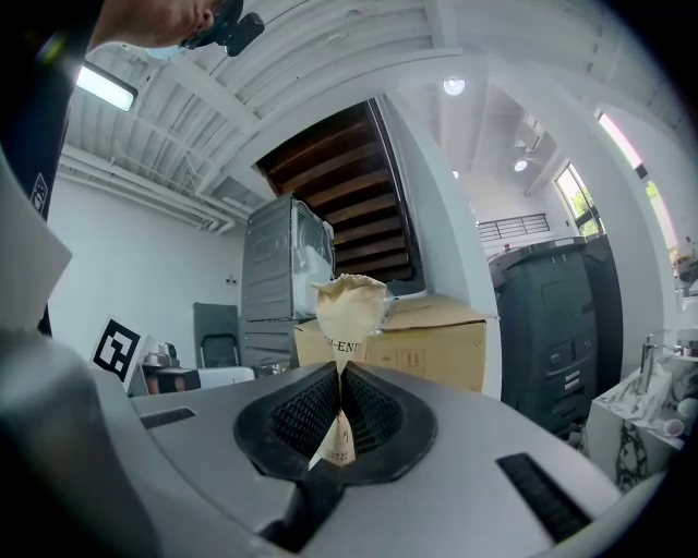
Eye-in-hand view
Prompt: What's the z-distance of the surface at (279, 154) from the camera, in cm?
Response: 141.7

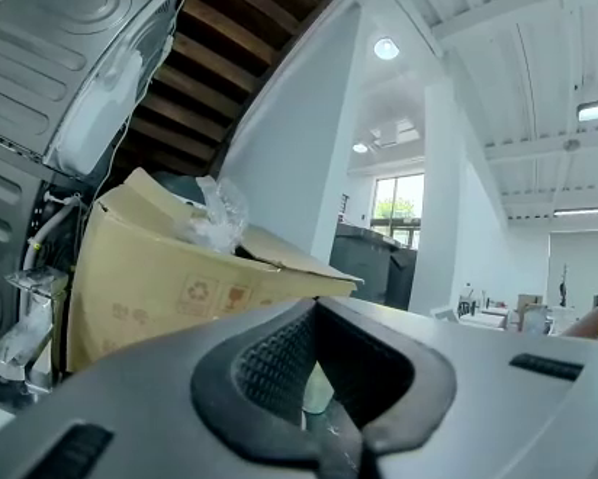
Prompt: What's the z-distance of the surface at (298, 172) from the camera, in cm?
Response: 95.0

